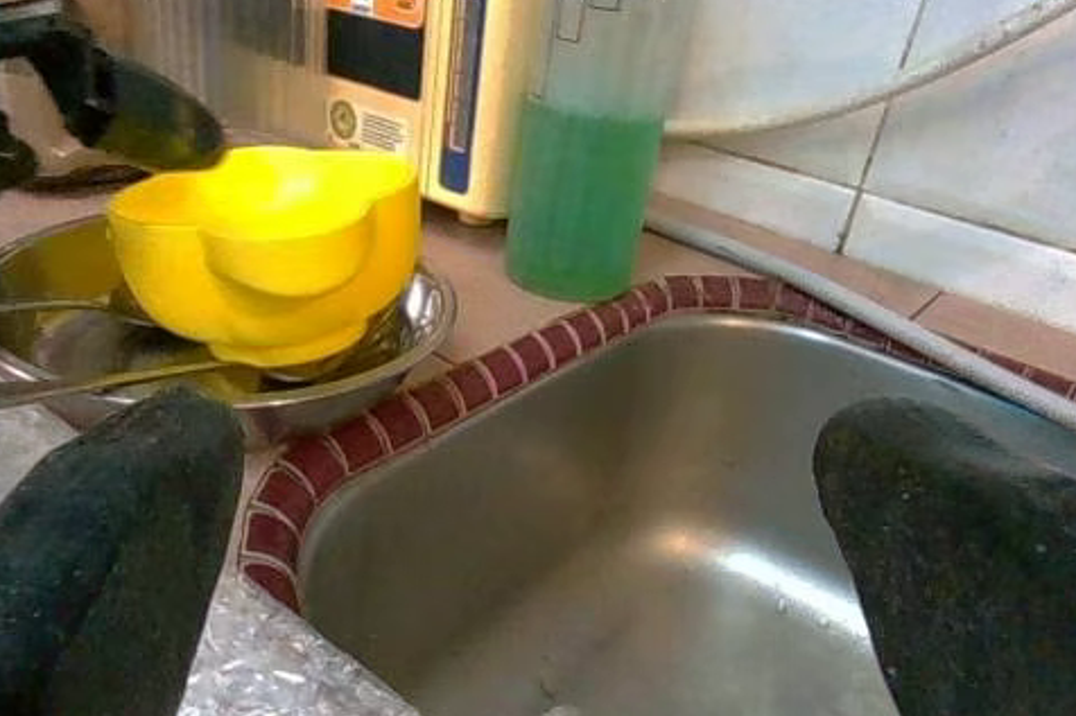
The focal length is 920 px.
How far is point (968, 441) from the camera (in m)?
0.08
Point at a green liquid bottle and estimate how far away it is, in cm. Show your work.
Pixel: (606, 77)
Endpoints: (542, 57), (676, 80)
Apparent span = √((676 − 542)² + (80 − 57)²) = 136 px
Physical span ≈ 5.5 cm
Depth = focal length × physical span ÷ apparent span = 920 × 5.5 ÷ 136 = 37.2 cm
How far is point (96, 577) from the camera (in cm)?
6.5
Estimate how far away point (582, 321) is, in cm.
39.6
